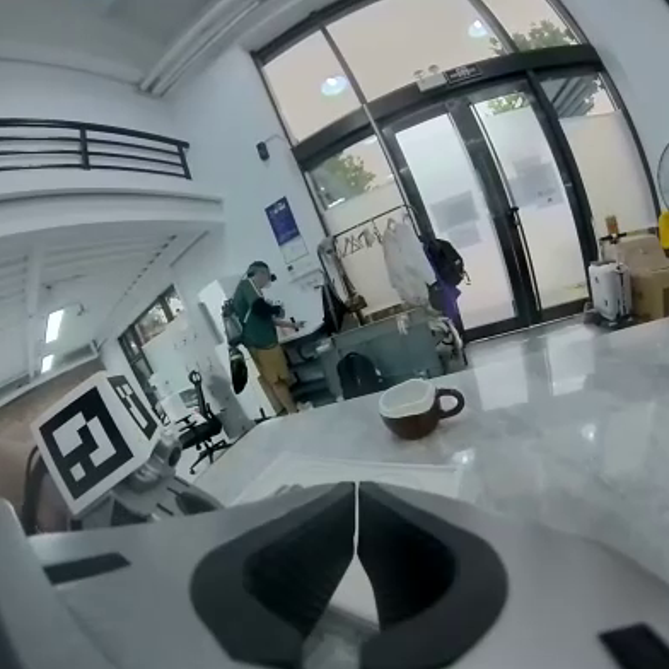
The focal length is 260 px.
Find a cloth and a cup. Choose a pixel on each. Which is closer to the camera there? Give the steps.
Cloth: pixel (410, 273), depth ≈ 221.9 cm
Cup: pixel (410, 407), depth ≈ 37.6 cm
Comparison: 37.6 < 221.9
Closer: cup
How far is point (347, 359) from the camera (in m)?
2.10
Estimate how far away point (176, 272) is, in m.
3.12
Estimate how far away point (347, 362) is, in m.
2.10
